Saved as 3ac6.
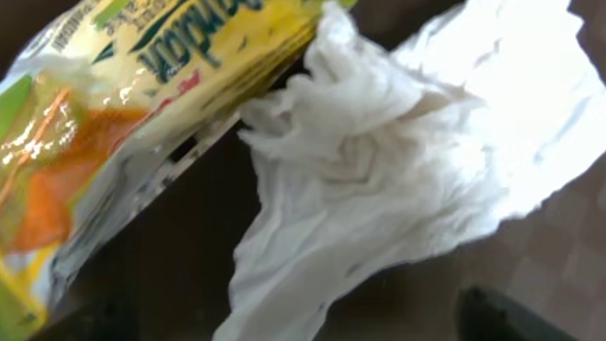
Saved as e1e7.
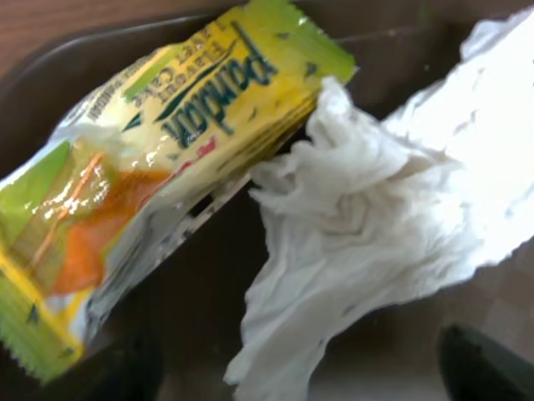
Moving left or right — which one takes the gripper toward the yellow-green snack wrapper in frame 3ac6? left
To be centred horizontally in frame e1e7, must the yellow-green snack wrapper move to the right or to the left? right
